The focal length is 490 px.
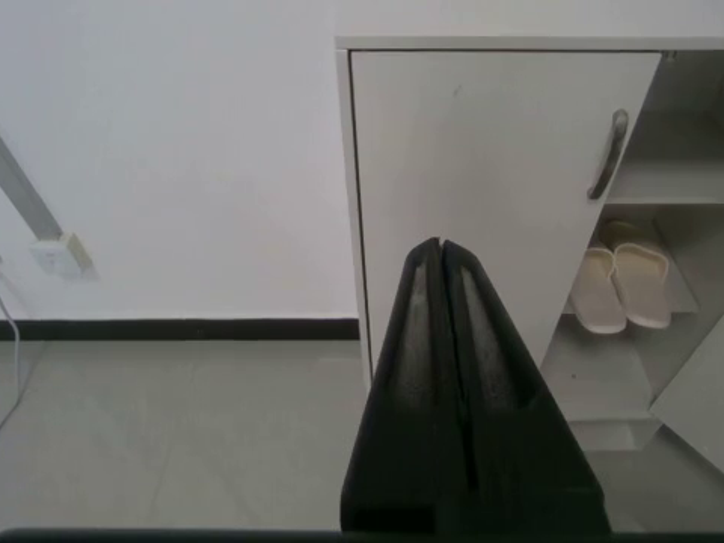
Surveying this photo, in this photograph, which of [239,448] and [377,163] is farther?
[239,448]

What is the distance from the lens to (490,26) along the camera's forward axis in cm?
36.5

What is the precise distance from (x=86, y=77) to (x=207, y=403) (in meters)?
0.62

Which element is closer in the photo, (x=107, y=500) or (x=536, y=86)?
(x=536, y=86)

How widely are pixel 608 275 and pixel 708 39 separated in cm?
43.9

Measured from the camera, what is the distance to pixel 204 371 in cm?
107.4

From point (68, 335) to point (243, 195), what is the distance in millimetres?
595

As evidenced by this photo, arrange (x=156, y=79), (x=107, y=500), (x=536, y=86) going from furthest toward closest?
(x=107, y=500) > (x=156, y=79) > (x=536, y=86)

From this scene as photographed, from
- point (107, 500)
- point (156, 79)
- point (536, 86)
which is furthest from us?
point (107, 500)

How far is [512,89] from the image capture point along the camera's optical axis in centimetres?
38.9

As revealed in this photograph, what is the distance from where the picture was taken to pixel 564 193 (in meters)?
0.47

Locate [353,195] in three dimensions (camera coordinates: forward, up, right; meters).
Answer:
(0.464, 0.071, -0.008)

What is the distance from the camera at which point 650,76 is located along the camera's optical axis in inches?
14.76

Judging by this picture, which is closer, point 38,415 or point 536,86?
point 536,86

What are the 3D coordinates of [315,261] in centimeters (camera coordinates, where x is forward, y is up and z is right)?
(94.4, 1.9, -8.6)

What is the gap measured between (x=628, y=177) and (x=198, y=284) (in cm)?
78.1

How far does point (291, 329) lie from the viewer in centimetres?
108.7

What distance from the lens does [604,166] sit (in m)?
0.44

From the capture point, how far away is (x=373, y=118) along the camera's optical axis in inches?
16.08

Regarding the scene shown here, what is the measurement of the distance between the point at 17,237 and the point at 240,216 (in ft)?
1.36

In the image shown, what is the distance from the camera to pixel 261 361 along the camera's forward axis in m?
1.08

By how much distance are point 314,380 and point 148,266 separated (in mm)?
392

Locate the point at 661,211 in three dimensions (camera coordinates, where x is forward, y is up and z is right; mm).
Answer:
(809, 102, 508)
